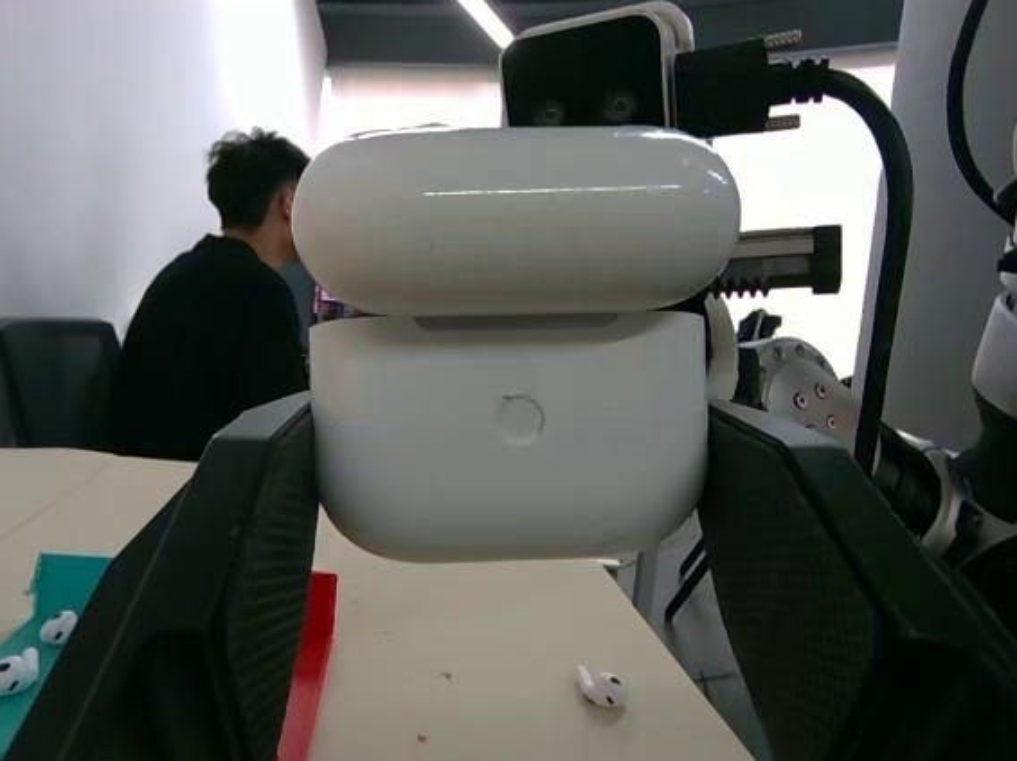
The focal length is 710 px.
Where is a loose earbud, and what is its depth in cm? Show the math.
Location: (600, 688)
Edges: (577, 682), (626, 695)
Size in pixels = sqrt((626 - 577)**2 + (695 - 682)**2) = 51 px
True size ~ 2.4 cm
Distance from the camera = focal length * true size / size in pixels = 710 * 2.4 / 51 = 33.4 cm
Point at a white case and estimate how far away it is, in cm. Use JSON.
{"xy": [510, 342], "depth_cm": 8.8}
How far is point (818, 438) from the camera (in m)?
0.078
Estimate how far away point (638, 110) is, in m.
0.180
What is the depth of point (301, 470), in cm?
8.6
